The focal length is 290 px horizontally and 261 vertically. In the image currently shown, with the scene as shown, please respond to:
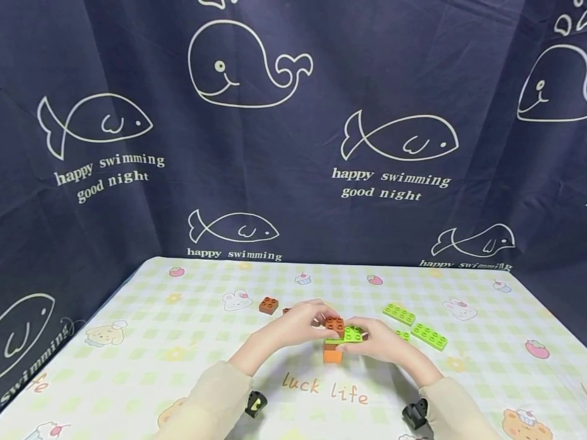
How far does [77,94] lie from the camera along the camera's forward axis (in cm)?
55.5

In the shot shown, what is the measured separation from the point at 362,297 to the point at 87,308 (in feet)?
1.930

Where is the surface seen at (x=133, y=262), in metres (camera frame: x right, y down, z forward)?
(-0.402, 0.121, 0.760)

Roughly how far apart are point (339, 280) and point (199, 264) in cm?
38.1

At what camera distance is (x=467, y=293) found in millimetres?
681

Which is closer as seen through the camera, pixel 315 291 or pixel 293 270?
pixel 315 291

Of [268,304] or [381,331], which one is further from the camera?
[268,304]

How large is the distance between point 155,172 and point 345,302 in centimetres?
55.4

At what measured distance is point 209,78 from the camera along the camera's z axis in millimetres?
548

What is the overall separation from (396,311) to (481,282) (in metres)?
0.289

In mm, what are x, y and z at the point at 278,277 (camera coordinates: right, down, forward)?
(-37, 165, 746)

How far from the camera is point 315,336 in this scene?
452mm

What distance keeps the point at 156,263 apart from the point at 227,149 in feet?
1.343

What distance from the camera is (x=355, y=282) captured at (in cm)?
72.3

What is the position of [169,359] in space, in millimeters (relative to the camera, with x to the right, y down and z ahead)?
(-220, 276, 531)

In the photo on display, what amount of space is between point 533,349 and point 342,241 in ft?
1.490

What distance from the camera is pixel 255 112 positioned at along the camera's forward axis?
0.575 metres

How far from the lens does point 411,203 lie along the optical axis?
65.0 cm

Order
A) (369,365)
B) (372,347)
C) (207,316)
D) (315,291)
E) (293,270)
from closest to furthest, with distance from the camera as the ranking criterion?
1. (372,347)
2. (369,365)
3. (207,316)
4. (315,291)
5. (293,270)

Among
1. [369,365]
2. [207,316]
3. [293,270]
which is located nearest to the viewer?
[369,365]

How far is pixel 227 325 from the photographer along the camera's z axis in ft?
1.994

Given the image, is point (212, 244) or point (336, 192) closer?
point (336, 192)

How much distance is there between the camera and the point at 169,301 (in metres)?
0.665
